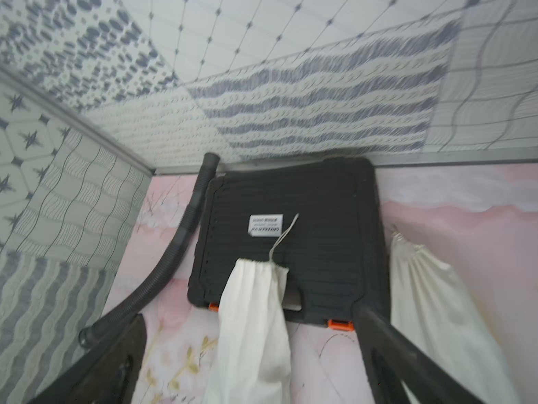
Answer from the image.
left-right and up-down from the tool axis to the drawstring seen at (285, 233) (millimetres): right by 64 / down by 163
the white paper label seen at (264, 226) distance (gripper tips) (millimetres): 361
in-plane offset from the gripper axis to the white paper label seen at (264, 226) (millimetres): right by 27 / down by 169
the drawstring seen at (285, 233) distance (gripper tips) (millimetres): 336
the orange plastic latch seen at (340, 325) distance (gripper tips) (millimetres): 320
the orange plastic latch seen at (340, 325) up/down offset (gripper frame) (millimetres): down by 236
